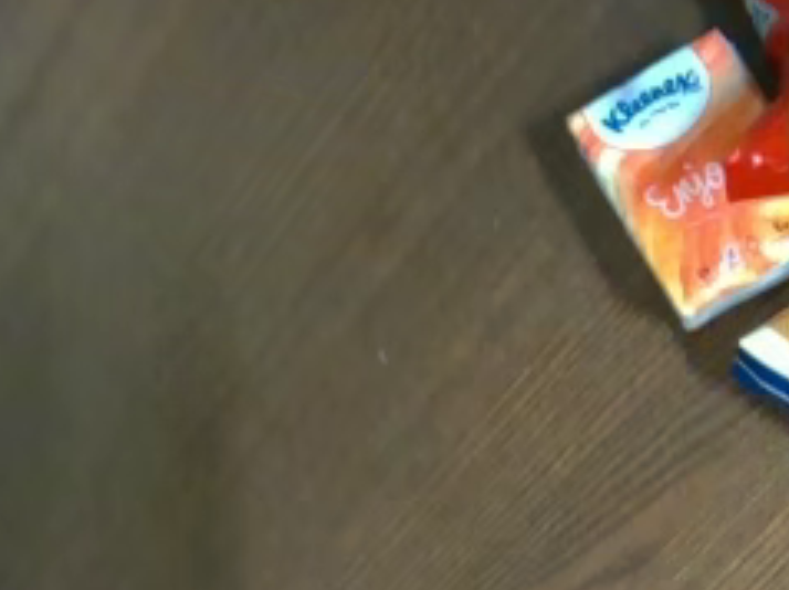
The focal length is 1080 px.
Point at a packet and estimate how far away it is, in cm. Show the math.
Pixel: (658, 130)
Opposite edges: (644, 69), (771, 280)
Size in pixels = √((771 − 644)² + (280 − 69)²) = 246 px
Real size ≈ 7.4 cm
Depth = focal length × real size ÷ size in pixels = 1080 × 7.4 ÷ 246 = 32.5 cm
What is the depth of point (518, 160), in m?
0.369
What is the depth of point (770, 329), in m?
0.306
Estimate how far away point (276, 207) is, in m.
0.408
